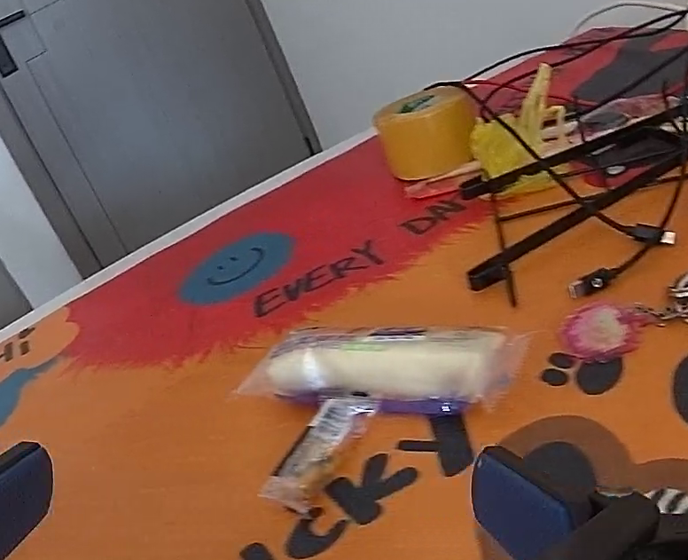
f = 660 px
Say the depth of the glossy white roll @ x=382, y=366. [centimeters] 29.8cm.
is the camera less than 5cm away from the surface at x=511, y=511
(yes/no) No.
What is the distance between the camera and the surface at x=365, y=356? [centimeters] 30.3cm.
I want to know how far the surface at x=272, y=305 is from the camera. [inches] 17.0in.
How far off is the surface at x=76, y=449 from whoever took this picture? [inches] 14.5in.
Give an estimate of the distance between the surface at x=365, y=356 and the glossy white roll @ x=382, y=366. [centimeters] 1.0cm.
